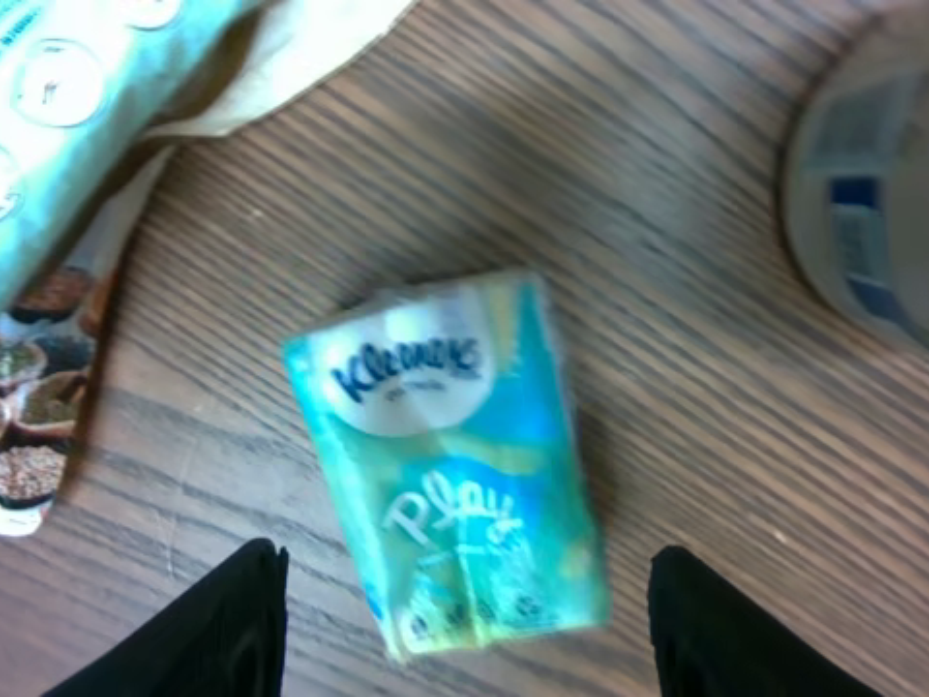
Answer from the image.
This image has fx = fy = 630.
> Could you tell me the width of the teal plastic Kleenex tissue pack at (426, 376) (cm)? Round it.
I'd estimate 5 cm.
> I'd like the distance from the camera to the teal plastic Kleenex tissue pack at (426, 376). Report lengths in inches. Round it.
Depth: 5 in.
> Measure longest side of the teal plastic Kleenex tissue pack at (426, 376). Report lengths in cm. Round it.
8 cm, roughly.
